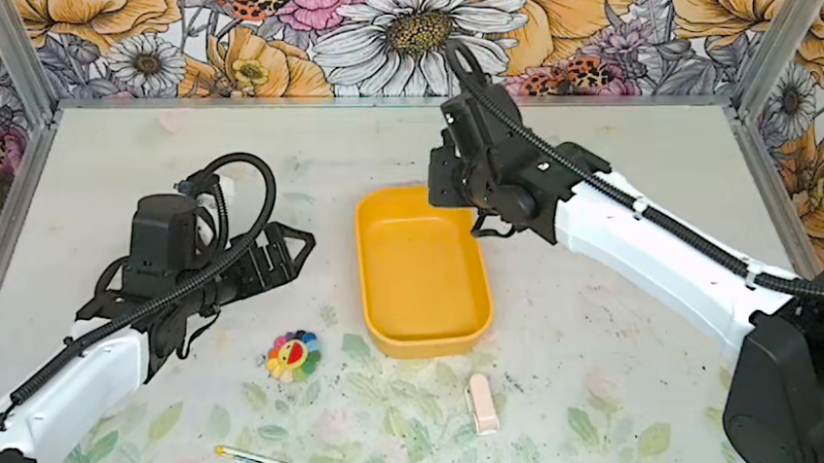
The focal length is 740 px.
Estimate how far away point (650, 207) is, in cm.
57.0
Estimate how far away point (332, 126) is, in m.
1.22
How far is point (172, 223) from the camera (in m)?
0.68
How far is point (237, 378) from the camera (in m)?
0.93
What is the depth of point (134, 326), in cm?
61.7
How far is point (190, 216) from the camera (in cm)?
70.0
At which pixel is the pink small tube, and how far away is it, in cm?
(482, 403), 88.1 cm
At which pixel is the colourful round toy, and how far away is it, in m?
(293, 357), 0.931 m
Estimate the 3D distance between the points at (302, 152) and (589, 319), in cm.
49.7
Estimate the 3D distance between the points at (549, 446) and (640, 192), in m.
0.41
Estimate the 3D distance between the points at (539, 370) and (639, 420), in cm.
13.0
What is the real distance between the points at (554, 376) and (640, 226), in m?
0.42
